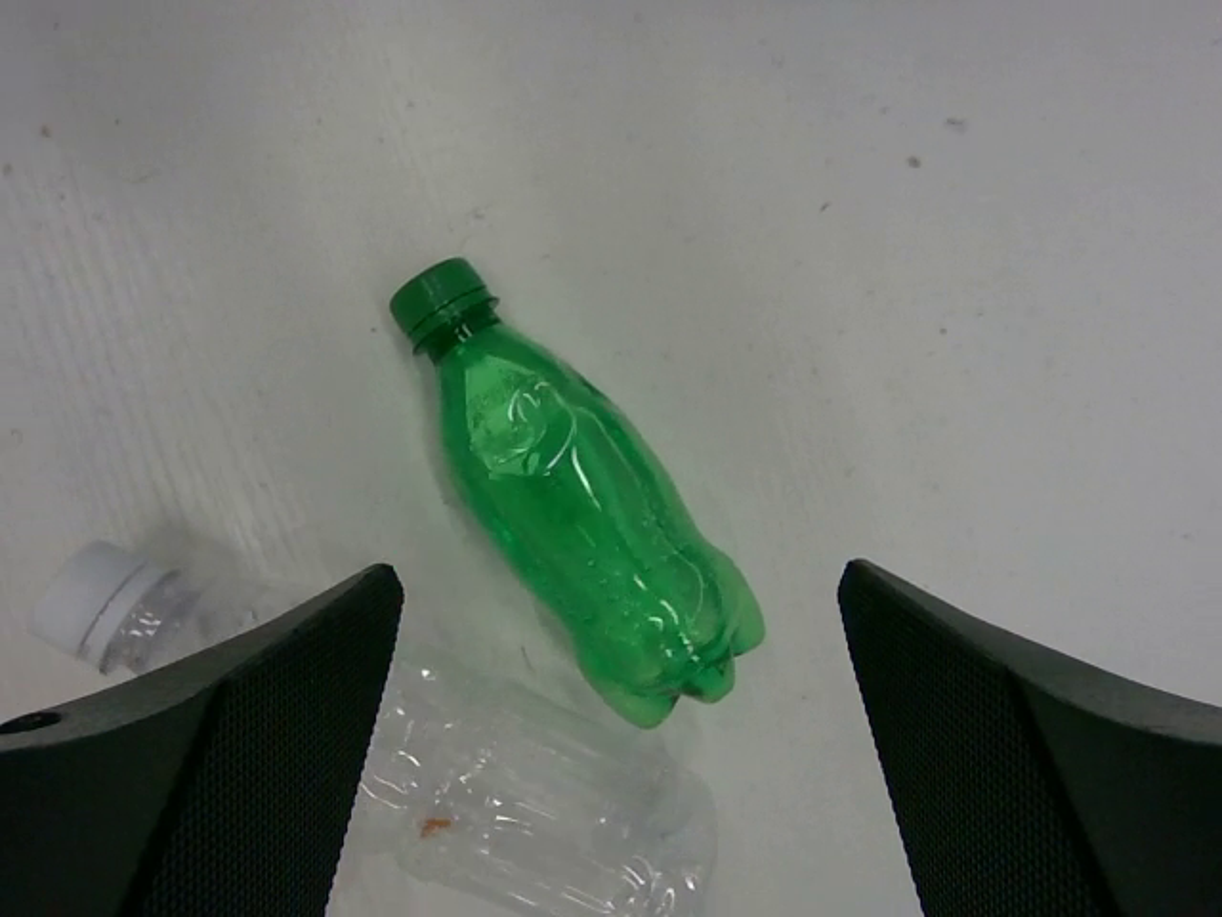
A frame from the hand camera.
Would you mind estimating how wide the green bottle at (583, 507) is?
5.8 centimetres
